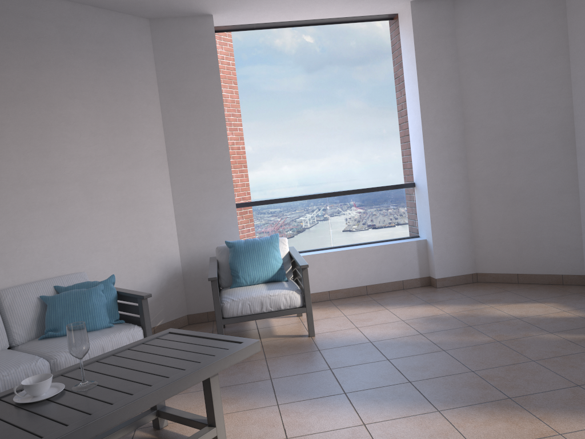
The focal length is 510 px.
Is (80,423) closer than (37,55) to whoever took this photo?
Yes

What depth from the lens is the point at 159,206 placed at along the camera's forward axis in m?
4.69

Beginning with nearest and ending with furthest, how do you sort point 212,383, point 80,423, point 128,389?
point 80,423
point 128,389
point 212,383

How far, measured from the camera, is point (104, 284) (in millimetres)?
3633

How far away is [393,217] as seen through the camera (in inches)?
216

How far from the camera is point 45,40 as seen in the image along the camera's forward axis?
390cm

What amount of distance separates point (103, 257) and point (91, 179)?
2.14 ft

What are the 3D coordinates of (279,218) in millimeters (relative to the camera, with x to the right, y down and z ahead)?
(-135, -15, 5322)

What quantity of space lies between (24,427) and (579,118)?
4730mm

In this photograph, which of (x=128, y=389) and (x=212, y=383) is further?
(x=212, y=383)

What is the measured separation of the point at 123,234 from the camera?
437cm

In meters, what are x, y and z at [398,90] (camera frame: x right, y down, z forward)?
(1.18, -1.43, 5.63)

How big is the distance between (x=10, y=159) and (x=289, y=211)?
2632 millimetres

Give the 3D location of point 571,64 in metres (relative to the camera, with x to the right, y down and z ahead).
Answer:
(2.50, -1.39, 4.54)

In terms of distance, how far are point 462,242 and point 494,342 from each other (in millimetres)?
1867

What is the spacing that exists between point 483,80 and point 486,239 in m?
1.59

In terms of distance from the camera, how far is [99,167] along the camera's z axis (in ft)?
13.8

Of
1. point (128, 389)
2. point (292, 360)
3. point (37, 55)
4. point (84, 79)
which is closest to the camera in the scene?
point (128, 389)

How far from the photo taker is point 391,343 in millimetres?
3742

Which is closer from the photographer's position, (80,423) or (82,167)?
(80,423)

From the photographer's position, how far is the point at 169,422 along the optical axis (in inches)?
112

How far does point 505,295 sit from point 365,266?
1357 millimetres

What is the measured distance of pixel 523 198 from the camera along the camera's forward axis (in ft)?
16.2
